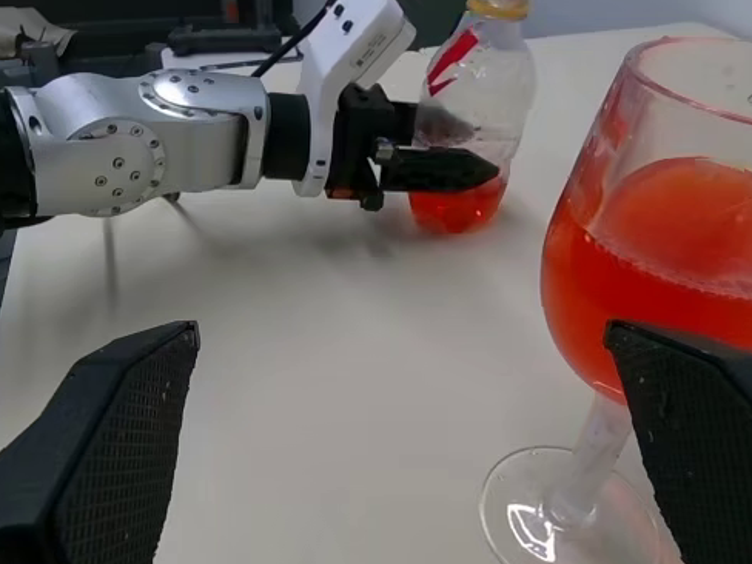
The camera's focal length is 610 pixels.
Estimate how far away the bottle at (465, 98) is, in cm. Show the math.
True span ≈ 6.3 cm
Endpoints: (424, 86), (526, 117)
Apparent span = √((526 - 424)² + (117 - 86)²) = 107 px
Distance = focal length × true span / apparent span = 610 × 6.3 / 107 = 35.9 cm
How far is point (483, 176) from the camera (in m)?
0.370
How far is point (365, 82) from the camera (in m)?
0.305
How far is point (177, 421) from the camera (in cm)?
9.4
